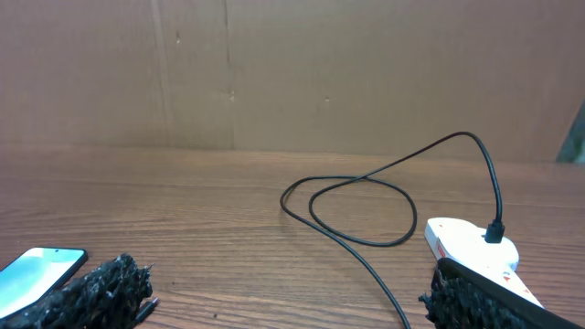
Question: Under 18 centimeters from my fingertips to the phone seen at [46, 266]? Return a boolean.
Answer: false

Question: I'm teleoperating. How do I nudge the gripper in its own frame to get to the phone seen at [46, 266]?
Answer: 27.3 centimeters to the left; 17.0 centimeters down; 17.7 centimeters forward

